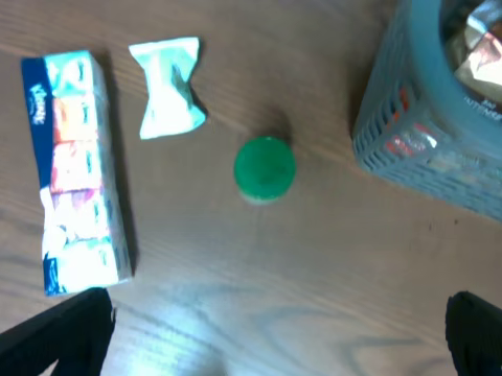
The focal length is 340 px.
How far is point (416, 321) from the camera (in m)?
0.44
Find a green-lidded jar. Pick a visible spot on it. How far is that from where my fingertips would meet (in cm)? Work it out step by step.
Where the fingertips would meet: at (276, 308), depth ~ 9.5 cm
Green-lidded jar: at (265, 165), depth ~ 36.0 cm
Ahead = object depth - fingertip depth = 36.0 - 9.5 = 26.5 cm
Right of the fingertips ~ -1.5 cm
Down from the fingertips ~ -5.8 cm
Distance = sqrt(ahead**2 + right**2 + down**2) = sqrt(26.5**2 + (-1.5)**2 + (-5.8)**2) = 27.2 cm
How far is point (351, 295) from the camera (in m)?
0.43
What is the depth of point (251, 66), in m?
0.46
